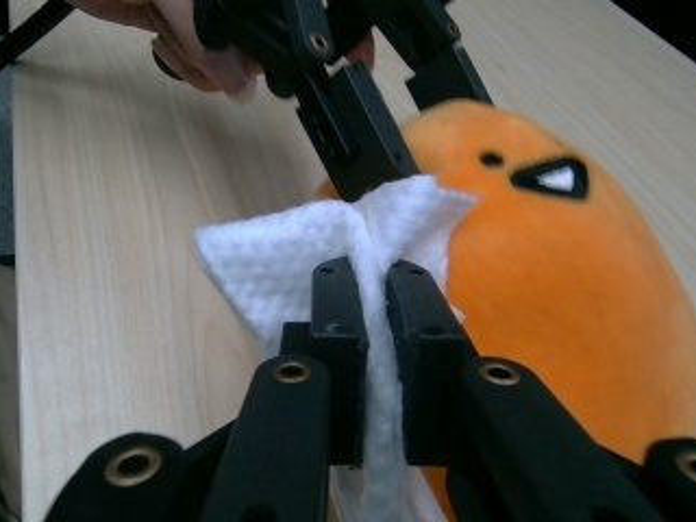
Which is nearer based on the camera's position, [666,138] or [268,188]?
[268,188]

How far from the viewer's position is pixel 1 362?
0.833 feet

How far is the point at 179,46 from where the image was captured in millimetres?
181

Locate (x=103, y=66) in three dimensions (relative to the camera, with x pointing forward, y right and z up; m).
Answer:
(0.273, -0.147, 0.117)

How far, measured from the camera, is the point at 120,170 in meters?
0.23

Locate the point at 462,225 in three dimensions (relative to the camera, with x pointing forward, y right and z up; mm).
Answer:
(109, 26, 8)

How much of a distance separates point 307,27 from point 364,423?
100 millimetres

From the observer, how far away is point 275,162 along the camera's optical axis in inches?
10.11

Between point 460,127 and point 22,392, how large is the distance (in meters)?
0.17

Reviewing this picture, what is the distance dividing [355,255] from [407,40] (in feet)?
0.35

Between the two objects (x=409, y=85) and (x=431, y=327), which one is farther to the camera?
(x=409, y=85)

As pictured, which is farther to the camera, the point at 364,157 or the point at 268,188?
the point at 268,188

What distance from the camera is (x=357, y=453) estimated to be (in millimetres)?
79

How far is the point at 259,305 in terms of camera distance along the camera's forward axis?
4.23 inches

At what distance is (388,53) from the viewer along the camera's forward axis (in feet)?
1.18

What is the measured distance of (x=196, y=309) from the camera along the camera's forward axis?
0.627 feet

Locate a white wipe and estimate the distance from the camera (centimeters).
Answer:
[338, 249], 10.4 centimeters

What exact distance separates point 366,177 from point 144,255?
11.7cm

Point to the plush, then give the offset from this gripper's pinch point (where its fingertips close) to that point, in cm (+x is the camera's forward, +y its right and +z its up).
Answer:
(564, 305), offset (-1.2, 4.3, -0.1)
